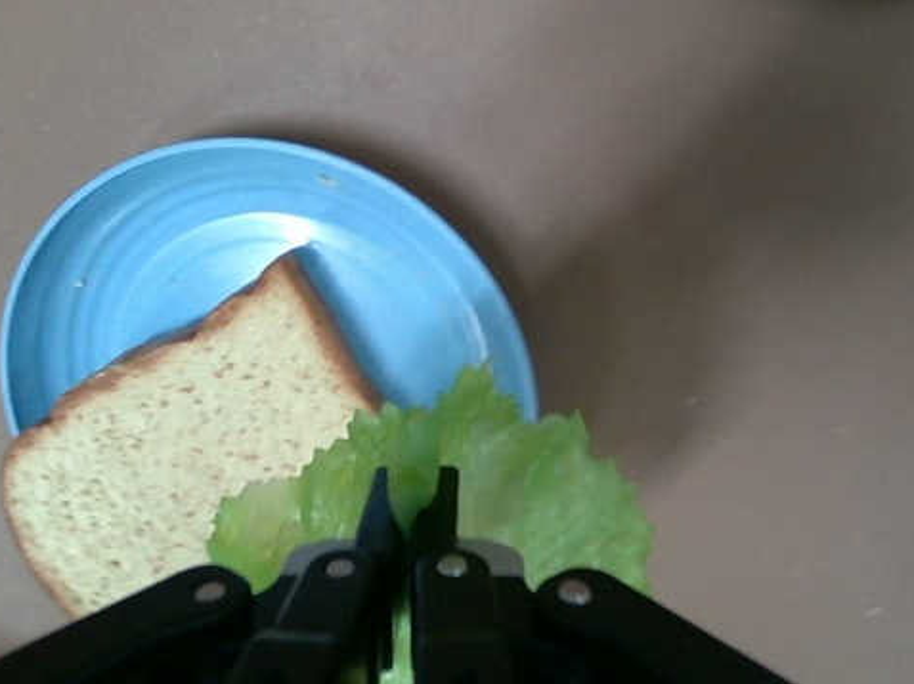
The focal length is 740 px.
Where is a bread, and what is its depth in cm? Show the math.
Location: (115, 484)
Edge pixels: (21, 548), (346, 343)
Span in the image = √((346 − 21)² + (548 − 343)²) = 384 px
Actual span ≈ 14.1 cm
Depth = focal length × actual span ÷ span in the image = 740 × 14.1 ÷ 384 = 27.2 cm
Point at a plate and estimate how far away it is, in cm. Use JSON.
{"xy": [180, 226], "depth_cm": 26.8}
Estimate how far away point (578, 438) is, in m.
0.176
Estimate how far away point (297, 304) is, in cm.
25.5
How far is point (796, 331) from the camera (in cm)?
26.5
